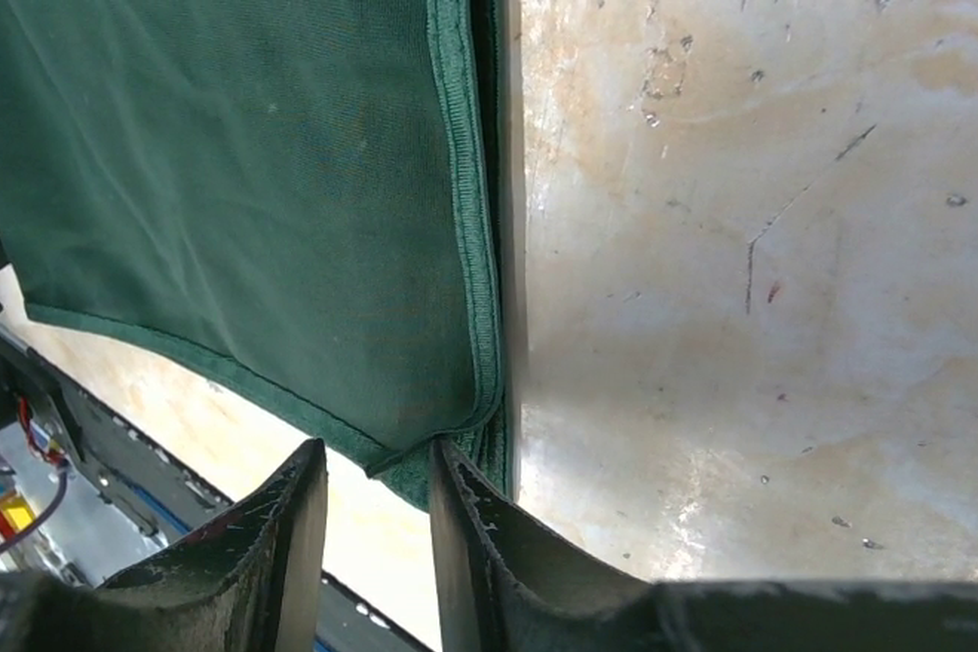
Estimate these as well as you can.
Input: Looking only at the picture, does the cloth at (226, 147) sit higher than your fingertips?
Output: Yes.
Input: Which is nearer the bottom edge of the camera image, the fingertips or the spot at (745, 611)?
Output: The spot at (745, 611) is nearer the bottom of the camera image than the fingertips.
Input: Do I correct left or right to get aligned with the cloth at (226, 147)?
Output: Left, I think.
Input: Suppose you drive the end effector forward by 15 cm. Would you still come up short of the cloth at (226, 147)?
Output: no
